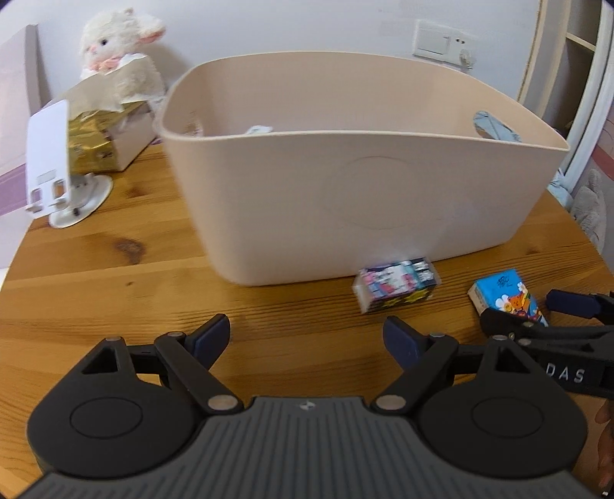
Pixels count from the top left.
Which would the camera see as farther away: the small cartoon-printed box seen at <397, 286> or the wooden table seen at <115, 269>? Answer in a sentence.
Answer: Comparing the wooden table seen at <115, 269> and the small cartoon-printed box seen at <397, 286>, the more distant object is the wooden table.
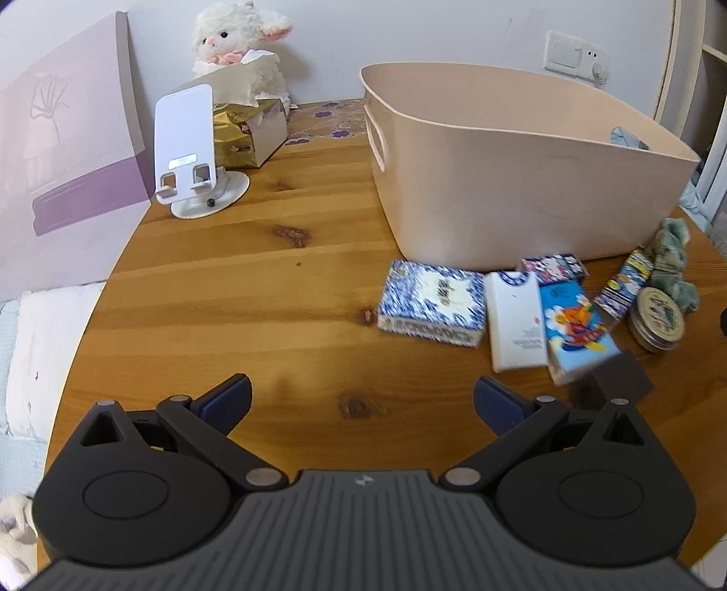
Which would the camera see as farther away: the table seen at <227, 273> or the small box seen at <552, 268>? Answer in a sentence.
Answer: Comparing the small box seen at <552, 268> and the table seen at <227, 273>, the more distant object is the table.
